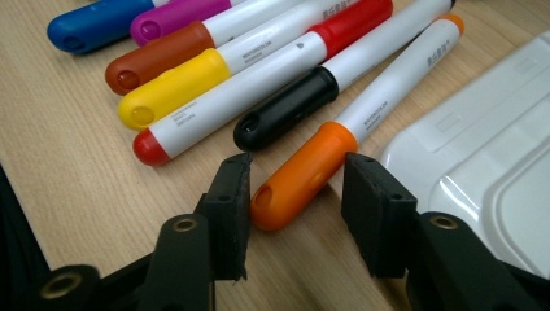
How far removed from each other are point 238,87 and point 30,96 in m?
0.10

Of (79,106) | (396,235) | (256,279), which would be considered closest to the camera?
(396,235)

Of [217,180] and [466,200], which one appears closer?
[217,180]

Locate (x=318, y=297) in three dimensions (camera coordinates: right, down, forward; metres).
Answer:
(0.016, 0.050, 0.099)

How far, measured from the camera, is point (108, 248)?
0.338ft

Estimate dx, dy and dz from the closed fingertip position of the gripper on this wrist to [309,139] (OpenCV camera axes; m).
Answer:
(0.005, -0.013, 0.003)

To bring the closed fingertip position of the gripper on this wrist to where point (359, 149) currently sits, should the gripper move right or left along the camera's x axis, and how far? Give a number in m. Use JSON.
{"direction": "right", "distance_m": 0.028}

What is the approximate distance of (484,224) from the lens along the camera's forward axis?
0.11m

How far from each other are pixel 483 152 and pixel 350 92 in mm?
63

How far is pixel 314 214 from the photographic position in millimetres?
111

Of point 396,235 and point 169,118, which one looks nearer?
point 396,235

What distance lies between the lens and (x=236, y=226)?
6.8 cm

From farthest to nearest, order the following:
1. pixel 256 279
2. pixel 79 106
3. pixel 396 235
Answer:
1. pixel 79 106
2. pixel 256 279
3. pixel 396 235

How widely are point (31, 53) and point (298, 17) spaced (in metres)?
0.13

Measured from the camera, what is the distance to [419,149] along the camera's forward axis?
122 millimetres

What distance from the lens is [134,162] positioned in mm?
116

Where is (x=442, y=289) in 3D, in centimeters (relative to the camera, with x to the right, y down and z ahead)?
(3.2, 2.5, 5.2)

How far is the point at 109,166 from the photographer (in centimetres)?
11.5

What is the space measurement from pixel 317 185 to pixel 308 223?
1.6cm

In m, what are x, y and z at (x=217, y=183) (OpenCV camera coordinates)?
(-0.015, 0.007, 0.075)

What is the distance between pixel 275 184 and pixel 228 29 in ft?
0.26

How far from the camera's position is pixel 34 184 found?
4.37 inches

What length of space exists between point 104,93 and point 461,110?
0.16 metres

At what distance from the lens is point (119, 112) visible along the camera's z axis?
4.29 inches

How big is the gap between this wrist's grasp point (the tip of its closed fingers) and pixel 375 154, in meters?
0.04

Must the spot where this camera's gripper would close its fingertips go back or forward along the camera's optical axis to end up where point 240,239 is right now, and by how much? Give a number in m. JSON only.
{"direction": "back", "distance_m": 0.041}

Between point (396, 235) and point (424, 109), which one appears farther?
point (424, 109)
